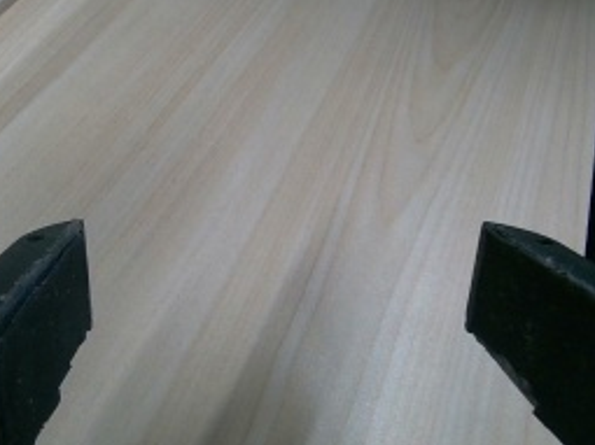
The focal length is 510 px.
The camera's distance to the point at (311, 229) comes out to 0.162 metres.
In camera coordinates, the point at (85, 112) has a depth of 0.157 metres.
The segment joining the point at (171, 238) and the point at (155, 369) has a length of 0.038 metres.
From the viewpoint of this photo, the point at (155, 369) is 0.129 metres away.
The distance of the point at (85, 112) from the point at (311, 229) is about 0.082 metres.
